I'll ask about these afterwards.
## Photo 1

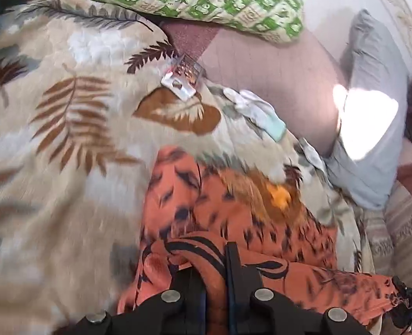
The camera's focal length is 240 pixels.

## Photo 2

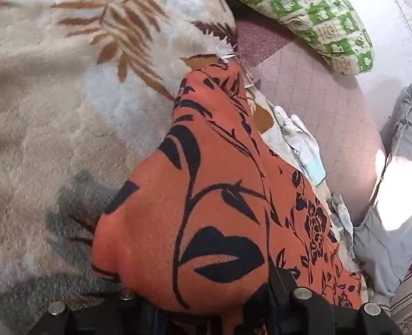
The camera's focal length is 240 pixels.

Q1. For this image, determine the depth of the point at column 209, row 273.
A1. 0.08 metres.

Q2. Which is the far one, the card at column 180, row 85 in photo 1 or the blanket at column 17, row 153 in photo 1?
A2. The card.

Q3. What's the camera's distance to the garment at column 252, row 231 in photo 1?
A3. 0.33 metres.

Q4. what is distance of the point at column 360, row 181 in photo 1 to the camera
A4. 0.54 metres.

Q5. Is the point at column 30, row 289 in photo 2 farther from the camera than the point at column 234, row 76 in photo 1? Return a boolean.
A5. False

